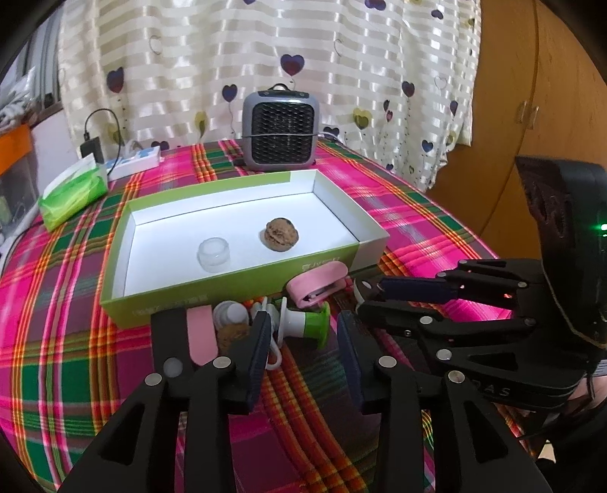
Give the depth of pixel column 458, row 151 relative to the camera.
About 74.8 centimeters.
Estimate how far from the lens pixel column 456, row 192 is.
I'd say 82.4 centimeters.
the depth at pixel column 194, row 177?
32.7 centimeters from the camera.
